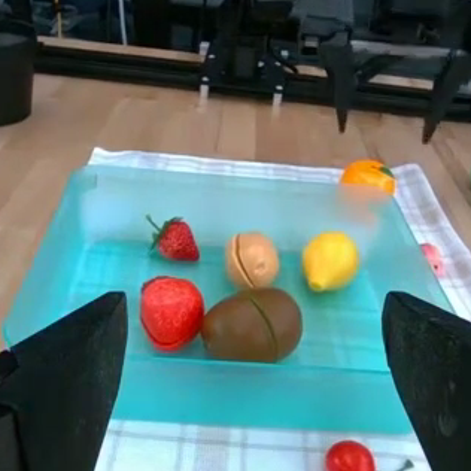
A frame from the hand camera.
<question>Give your best guess for how wide the lemon is. Give it in metres. No need to be exact. Tell me briefly.</question>
<answer>Approximately 0.04 m.</answer>
<question>How far does the lemon lie from the point of view of this shot in metres? No need to be exact. Answer in a sentence.</question>
<answer>It's about 0.37 m away.</answer>
<question>Identify the one closer to the camera: the strawberry @ (173, 237) or the red fruit @ (173, 301). Answer in a sentence.</question>
<answer>It looks like the red fruit is nearer.</answer>
